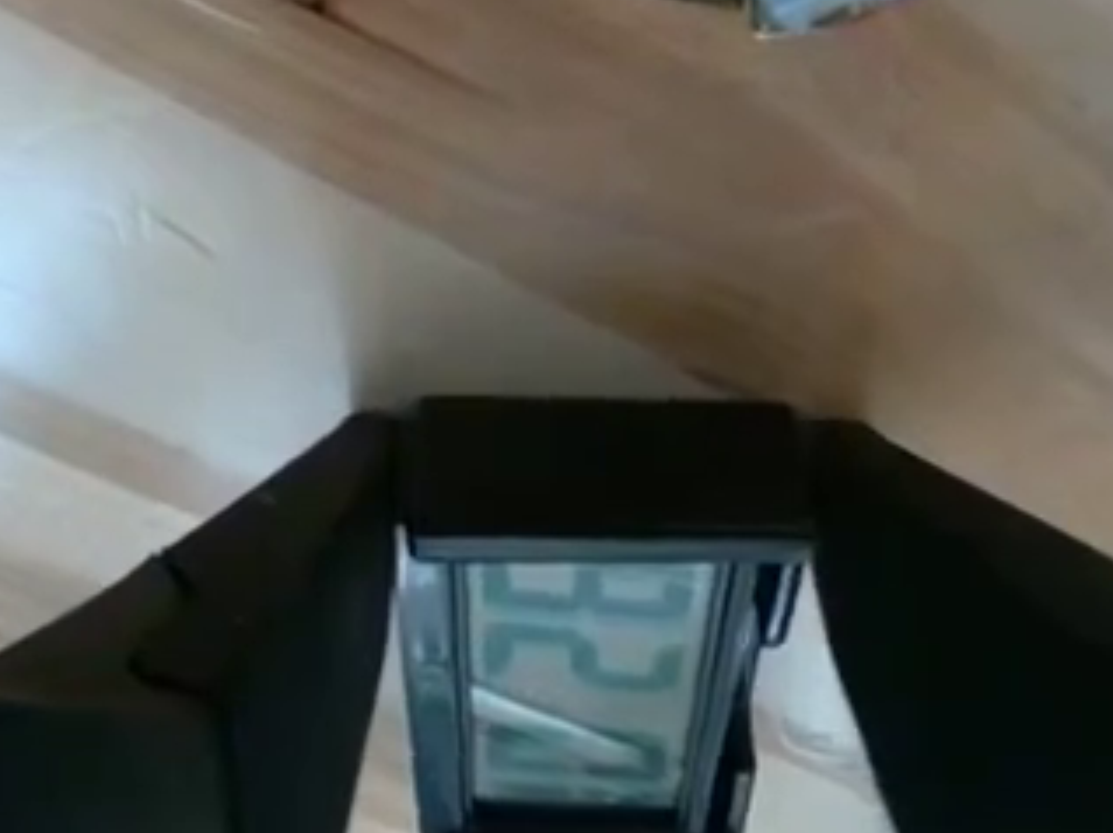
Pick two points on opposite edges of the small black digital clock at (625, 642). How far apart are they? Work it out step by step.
True size ≈ 3.1 cm
Opposite edges: (402, 639), (769, 644)
Size in pixels = √((769 − 402)² + (644 − 639)²) = 367 px
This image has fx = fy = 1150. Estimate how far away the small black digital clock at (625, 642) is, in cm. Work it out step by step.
Depth = focal length × true size ÷ size in pixels = 1150 × 3.1 ÷ 367 = 9.7 cm
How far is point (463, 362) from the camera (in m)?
0.094
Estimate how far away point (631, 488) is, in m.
0.089
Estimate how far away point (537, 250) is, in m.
0.087
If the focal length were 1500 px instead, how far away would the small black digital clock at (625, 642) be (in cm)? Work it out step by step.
Depth = focal length × true size ÷ size in pixels = 1500 × 3.1 ÷ 367 = 12.7 cm
